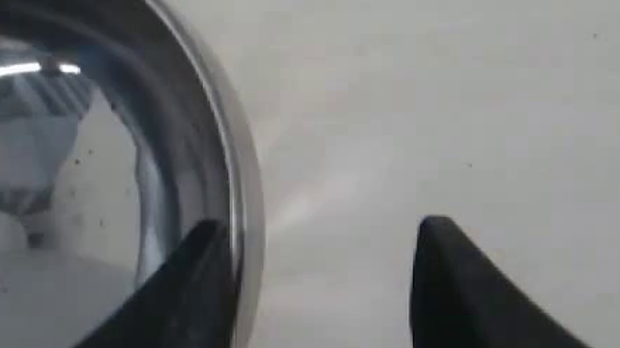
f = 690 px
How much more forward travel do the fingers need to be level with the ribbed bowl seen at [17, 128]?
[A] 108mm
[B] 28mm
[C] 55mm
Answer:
C
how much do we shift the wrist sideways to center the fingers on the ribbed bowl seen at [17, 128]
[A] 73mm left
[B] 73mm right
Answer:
A
